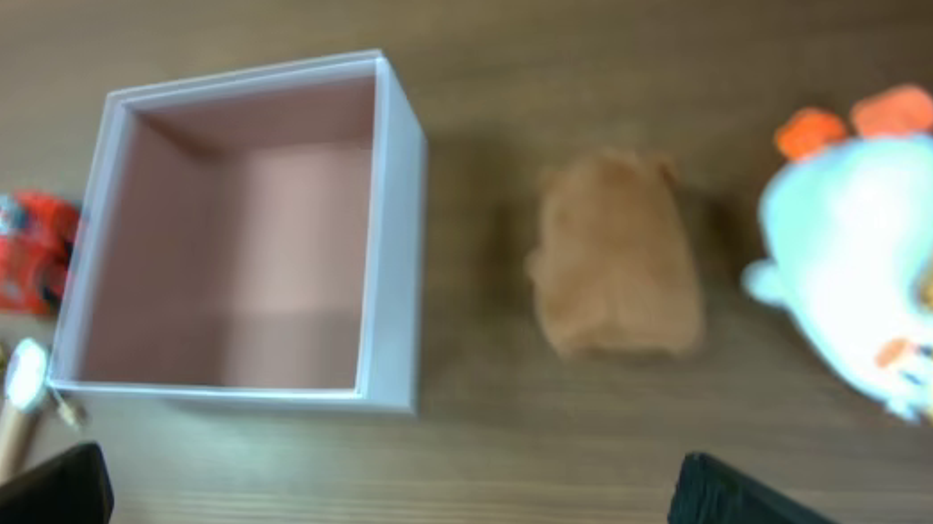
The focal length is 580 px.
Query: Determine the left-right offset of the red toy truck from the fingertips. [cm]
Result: 28.1cm left, more or less.
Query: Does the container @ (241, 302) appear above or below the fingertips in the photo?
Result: The container @ (241, 302) appears above the fingertips in the photo.
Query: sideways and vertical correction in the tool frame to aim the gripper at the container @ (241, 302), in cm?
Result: You'd move 11.5cm left and 12.5cm down.
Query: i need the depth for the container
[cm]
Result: It's 41.0cm away.
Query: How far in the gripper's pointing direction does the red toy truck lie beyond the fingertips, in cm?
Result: 30.4cm or so.
